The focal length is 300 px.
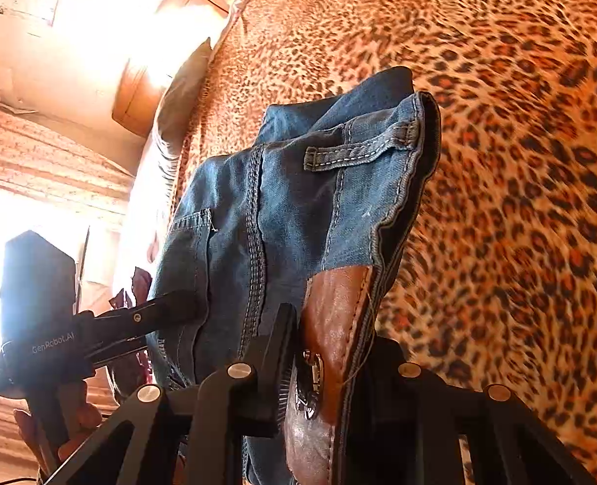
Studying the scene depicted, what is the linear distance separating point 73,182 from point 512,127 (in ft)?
9.878

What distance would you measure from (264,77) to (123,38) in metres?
1.866

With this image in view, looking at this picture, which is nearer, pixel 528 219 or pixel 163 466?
pixel 163 466

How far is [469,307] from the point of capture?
166 millimetres

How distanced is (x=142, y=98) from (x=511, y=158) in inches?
98.65

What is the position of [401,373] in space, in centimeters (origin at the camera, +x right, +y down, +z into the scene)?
(2.8, 3.6, 7.4)

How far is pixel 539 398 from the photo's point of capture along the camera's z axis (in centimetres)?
11.6

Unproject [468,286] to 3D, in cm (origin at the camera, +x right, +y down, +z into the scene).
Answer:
(10.7, 2.9, 17.0)

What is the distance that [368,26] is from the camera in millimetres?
299

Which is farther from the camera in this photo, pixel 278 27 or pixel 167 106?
pixel 167 106

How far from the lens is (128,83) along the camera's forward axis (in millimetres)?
1831

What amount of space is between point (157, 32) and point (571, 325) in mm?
2159

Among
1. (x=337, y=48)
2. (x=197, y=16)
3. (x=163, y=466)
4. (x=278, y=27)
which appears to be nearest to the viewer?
(x=163, y=466)

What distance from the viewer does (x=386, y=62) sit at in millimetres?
265

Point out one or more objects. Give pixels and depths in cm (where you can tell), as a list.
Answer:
- leopard-print blanket (558, 142): 13.5 cm
- curtained window (18, 191)

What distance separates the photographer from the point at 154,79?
1774 millimetres

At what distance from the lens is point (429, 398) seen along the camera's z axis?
6.2 centimetres

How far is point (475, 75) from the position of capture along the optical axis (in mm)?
187
